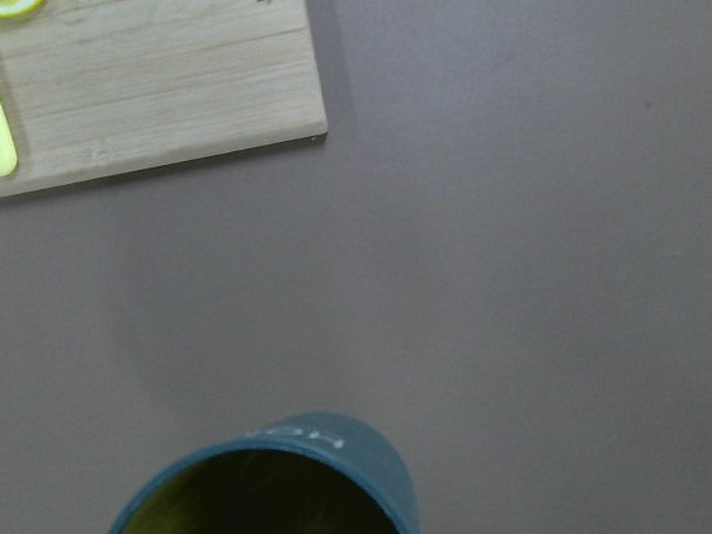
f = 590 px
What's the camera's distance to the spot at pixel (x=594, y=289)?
Roughly 0.349 meters
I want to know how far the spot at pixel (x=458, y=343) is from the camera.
Roughly 0.353 meters
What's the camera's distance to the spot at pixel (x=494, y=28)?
Roughly 0.373 meters
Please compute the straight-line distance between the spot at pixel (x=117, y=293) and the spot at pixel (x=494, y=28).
Roughly 0.294 meters
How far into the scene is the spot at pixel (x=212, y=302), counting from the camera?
Roughly 0.370 meters
